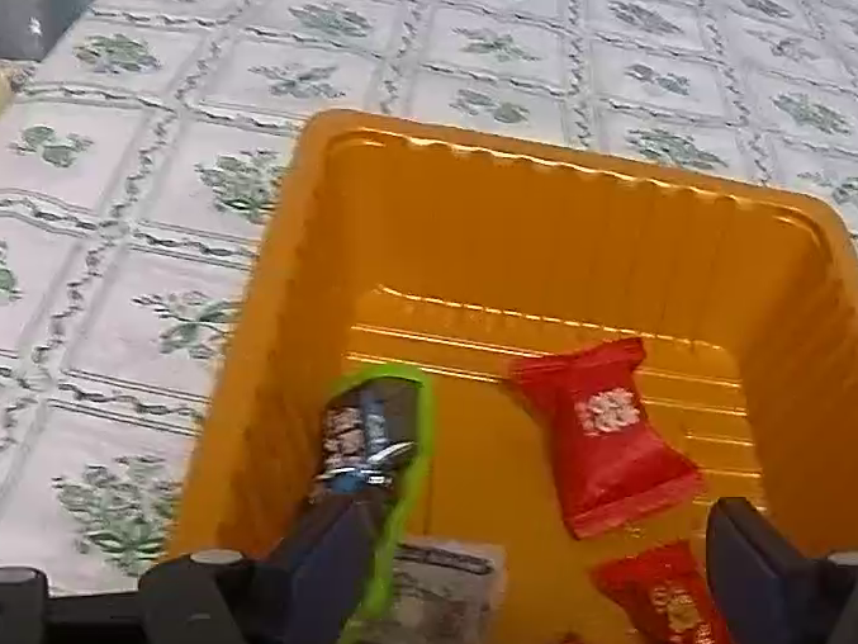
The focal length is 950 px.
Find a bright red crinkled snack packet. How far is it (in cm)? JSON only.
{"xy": [610, 464], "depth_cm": 30.9}
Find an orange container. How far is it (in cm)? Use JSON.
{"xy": [454, 252], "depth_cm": 37.2}
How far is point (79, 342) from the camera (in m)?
0.32
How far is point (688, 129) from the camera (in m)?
0.53
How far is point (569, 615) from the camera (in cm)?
28.4
